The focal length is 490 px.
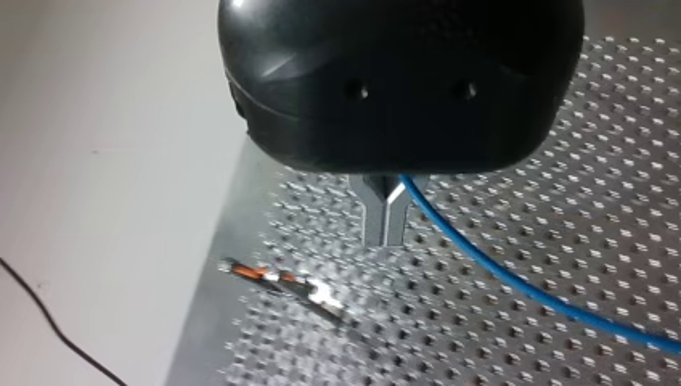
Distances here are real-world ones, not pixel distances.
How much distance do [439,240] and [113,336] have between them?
1.005 feet

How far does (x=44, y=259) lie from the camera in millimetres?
502

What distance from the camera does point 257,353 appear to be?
40.9cm

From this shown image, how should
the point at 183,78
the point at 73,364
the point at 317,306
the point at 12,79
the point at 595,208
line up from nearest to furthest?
the point at 317,306 → the point at 595,208 → the point at 73,364 → the point at 183,78 → the point at 12,79

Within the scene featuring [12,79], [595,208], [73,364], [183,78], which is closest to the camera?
[595,208]

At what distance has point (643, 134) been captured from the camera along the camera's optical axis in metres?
0.401

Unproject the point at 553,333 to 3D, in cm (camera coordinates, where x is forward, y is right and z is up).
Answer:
(36.0, 15.3, -9.5)

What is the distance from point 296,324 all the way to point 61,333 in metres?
0.228

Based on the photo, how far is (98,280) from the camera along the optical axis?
1.558 feet

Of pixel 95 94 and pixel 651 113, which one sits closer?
pixel 651 113

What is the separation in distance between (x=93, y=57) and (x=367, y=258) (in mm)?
440

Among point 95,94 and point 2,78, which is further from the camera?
point 2,78

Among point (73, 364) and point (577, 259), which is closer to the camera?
point (577, 259)

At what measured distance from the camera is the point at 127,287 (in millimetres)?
464

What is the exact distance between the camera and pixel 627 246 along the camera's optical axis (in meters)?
0.369

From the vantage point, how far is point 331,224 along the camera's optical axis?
43.5cm

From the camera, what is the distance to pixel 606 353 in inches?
13.80

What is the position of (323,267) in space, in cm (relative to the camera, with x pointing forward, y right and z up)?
(42.0, -1.8, -5.5)

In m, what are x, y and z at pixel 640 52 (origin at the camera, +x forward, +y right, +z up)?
(0.427, 0.258, 0.132)

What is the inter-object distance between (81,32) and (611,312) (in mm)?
663

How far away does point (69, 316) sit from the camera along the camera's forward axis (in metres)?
0.468

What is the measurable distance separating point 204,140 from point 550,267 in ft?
1.176

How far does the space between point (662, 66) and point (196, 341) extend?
463 millimetres
